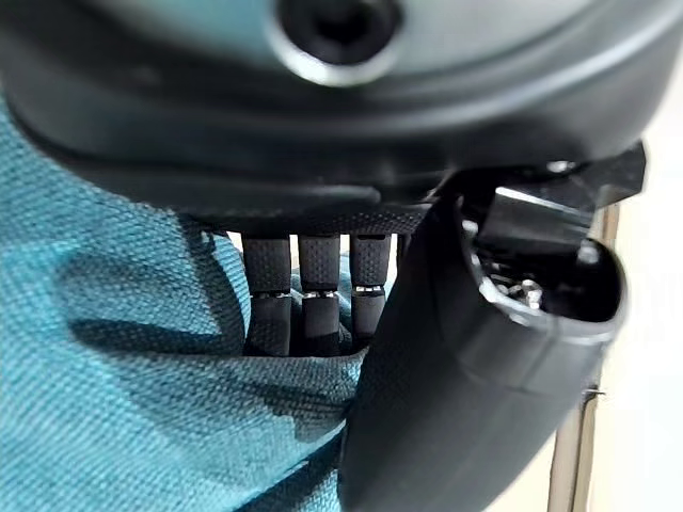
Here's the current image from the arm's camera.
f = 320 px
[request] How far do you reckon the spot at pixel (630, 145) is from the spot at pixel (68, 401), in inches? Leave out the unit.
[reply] 5
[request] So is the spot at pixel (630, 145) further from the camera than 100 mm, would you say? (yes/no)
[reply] No
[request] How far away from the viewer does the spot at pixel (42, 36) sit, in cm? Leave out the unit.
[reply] 4
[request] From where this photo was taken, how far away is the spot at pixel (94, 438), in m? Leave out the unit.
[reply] 0.07
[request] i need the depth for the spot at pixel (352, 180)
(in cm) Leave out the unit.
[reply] 6
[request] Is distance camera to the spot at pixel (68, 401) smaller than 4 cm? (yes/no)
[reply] No
